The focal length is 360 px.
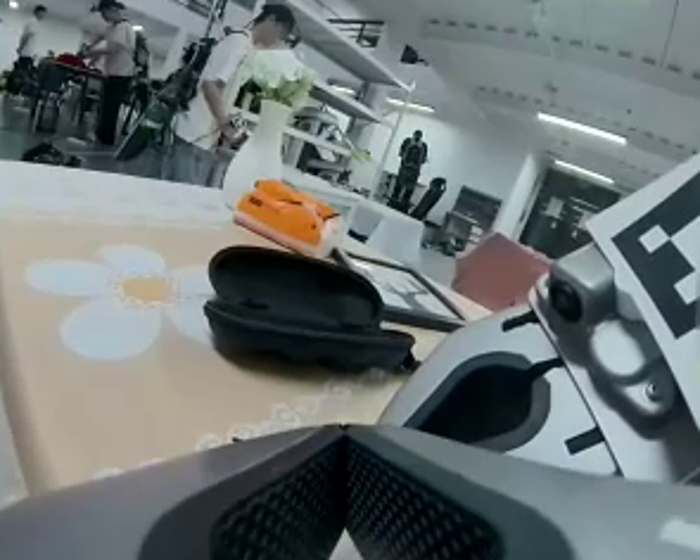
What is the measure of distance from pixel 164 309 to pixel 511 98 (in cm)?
544.8

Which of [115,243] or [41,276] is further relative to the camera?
[115,243]

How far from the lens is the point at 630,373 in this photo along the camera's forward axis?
0.101 metres

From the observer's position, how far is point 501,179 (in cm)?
470.3

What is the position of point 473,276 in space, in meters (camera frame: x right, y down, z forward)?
(0.792, -0.017, 2.236)

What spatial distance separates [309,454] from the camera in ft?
0.298

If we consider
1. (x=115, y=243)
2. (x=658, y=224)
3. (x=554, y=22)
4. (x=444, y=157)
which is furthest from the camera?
(x=444, y=157)

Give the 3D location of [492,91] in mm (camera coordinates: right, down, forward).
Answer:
(2044, -2662, 4500)

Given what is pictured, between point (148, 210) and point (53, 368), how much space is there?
337mm

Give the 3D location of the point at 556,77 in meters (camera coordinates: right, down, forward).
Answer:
(2.507, -2.405, 3.578)

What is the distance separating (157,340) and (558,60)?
418.0cm

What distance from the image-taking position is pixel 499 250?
203.4 centimetres

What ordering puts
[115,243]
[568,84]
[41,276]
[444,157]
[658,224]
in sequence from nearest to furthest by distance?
[658,224] → [41,276] → [115,243] → [568,84] → [444,157]

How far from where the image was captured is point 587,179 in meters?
4.524

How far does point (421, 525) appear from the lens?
7.5 cm

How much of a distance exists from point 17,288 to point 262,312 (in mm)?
185

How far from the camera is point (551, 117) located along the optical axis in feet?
13.302

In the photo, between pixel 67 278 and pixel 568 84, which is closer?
pixel 67 278

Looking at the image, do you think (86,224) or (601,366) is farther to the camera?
(86,224)

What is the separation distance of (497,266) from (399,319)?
1855 mm

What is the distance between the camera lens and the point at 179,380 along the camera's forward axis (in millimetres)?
202

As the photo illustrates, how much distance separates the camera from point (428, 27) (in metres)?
3.566

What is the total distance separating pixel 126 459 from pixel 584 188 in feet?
19.057
